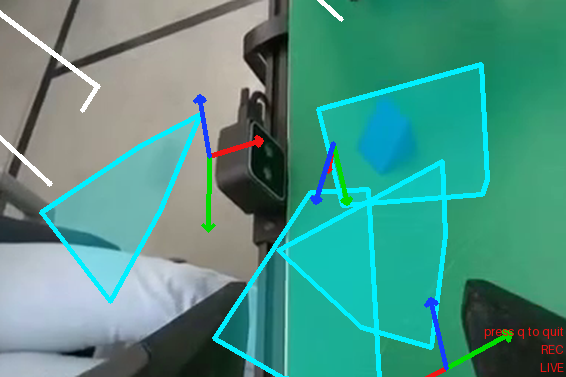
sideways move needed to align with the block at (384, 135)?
right: 38 mm
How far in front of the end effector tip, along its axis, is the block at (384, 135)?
~208 mm
